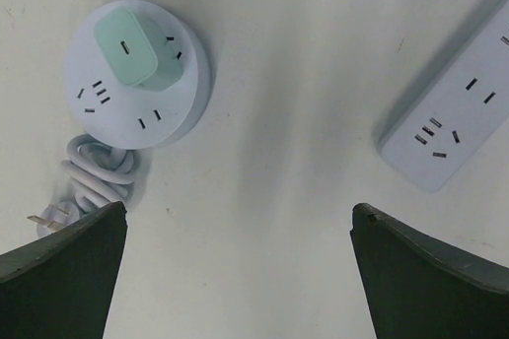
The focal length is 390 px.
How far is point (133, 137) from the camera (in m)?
0.263
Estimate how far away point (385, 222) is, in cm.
11.7
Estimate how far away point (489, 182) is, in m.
0.249
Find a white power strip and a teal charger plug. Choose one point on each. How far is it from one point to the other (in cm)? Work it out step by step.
White power strip: at (505, 60), depth ≈ 21.4 cm
Teal charger plug: at (136, 49), depth ≈ 21.2 cm
Difference across the image ≈ 20.6 cm
Depth difference = 21.4 − 21.2 = 0.2 cm
Distance = √(difference across the image² + depth difference²) = √(20.6² + 0.2²) = 20.6 cm
